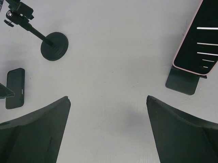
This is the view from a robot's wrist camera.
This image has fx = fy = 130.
Say how far the tool tip is from the stand seen at (53, 46). Give it in cm. 41.0 centimeters
